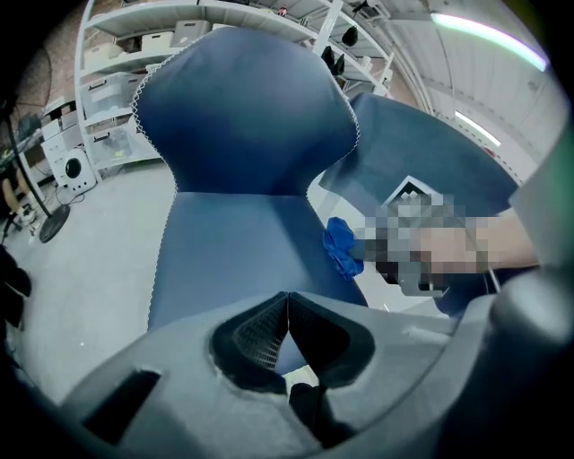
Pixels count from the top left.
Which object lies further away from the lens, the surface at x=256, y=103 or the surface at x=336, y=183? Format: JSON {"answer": "surface at x=336, y=183"}
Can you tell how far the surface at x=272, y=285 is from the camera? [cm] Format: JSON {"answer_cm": 22.5}
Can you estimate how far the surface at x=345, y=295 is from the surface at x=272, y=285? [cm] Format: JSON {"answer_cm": 15.2}
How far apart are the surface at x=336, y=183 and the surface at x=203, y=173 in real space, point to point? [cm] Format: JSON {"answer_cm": 38.7}
